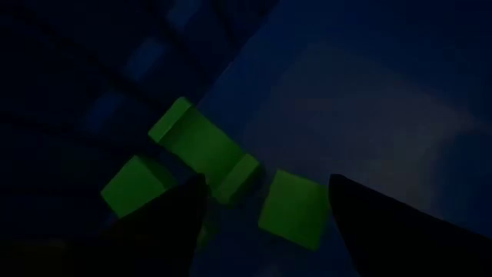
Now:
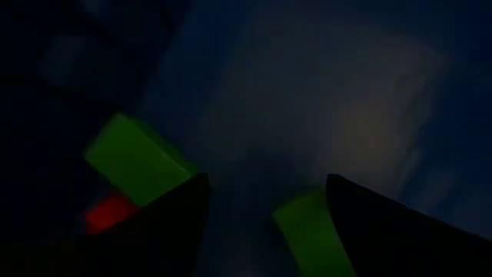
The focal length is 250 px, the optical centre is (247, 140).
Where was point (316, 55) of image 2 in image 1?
[339, 123]
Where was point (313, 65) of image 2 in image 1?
[334, 132]
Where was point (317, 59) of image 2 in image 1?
[340, 128]
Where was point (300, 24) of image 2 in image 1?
[328, 90]
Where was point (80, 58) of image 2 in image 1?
[116, 103]
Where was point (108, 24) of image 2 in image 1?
[146, 76]
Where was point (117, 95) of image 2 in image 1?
[144, 134]
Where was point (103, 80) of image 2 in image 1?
[134, 121]
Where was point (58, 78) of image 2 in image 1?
[94, 120]
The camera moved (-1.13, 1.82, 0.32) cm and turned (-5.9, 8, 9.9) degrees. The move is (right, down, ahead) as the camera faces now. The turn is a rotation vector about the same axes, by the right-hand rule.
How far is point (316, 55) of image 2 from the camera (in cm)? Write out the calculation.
In image 1: (339, 123)
Lens distortion: small
With the camera's turn undone = (339, 123) rotated by (5.9, -8, -9.9) degrees = (296, 86)
Parallax in y = 86 − 55 = 31 px
Pixels from centre = 86 − 140 = -54 px
Depth = (focal length × move down − pixels from centre × move ahead) / parallax = (250 × 1.82 − (-54) × 0.32) / 31 = (455 − (-17.28)) / 31 = 472.28 / 31 = 15.2 cm
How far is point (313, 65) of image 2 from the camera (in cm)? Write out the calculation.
In image 1: (334, 132)
Lens distortion: small
With the camera's turn undone = (334, 132) rotated by (5.9, -8, -9.9) degrees = (293, 95)
Parallax in y = 95 − 65 = 30 px
Pixels from centre = 95 − 140 = -45 px
Depth = (focal length × move down − pixels from centre × move ahead) / parallax = (250 × 1.82 − (-45) × 0.32) / 30 = (455 − (-14.4)) / 30 = 469.4 / 30 = 15.6 cm
